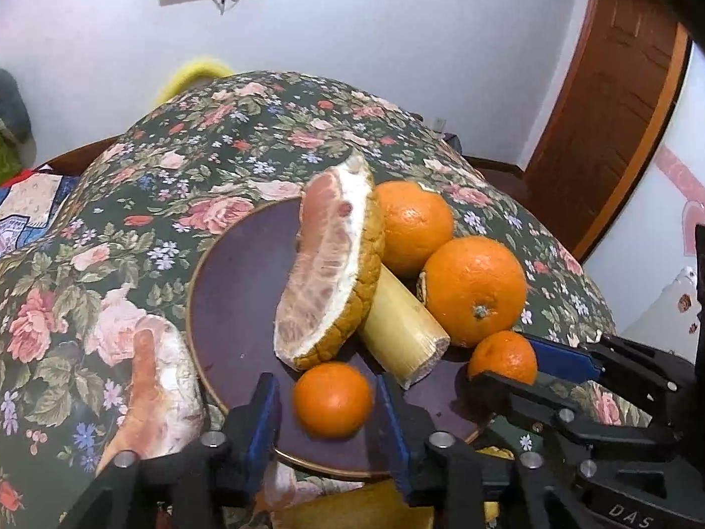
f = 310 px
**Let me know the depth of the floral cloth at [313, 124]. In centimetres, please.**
40.9 cm

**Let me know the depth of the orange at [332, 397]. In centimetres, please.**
12.1 cm

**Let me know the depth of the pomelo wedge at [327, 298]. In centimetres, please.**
13.3 cm

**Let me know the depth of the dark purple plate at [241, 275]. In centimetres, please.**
17.8 cm

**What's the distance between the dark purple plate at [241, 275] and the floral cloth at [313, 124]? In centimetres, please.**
34.5 cm

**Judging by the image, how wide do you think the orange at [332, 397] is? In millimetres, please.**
33 mm

